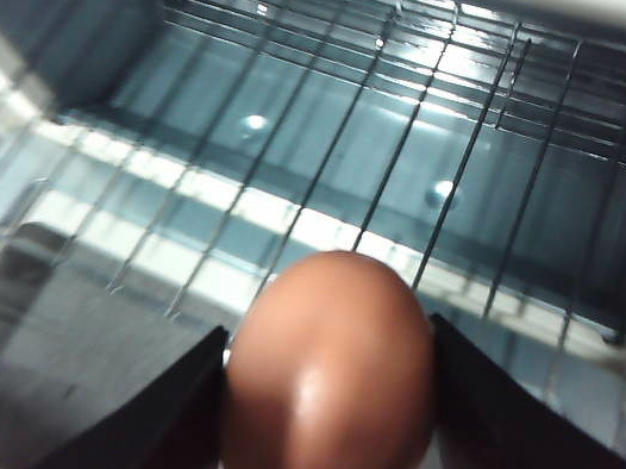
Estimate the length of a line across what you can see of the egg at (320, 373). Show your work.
Actual size ~ 3.9 cm
Edges: (226, 373), (432, 373)
Apparent size = 432 - 226 = 206 px
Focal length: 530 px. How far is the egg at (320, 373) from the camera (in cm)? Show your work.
Distance = focal length * actual size / apparent size = 530 * 3.9 / 206 = 10.0 cm
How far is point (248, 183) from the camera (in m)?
0.241
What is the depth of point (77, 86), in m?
0.262
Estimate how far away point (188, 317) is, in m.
0.255
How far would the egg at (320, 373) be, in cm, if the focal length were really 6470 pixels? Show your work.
Distance = focal length * actual size / apparent size = 6470 * 3.9 / 206 = 122.5 cm
